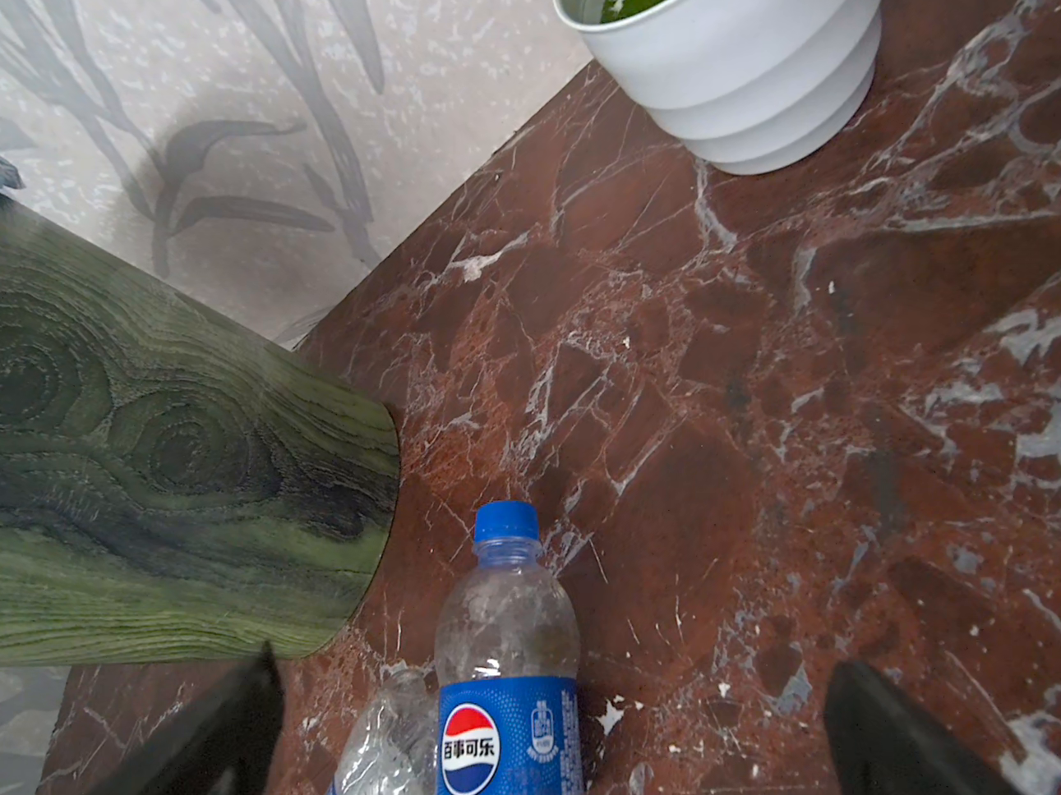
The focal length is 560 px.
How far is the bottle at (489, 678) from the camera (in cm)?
22.4
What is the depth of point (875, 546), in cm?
19.6
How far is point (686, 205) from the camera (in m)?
0.312
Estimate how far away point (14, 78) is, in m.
0.395
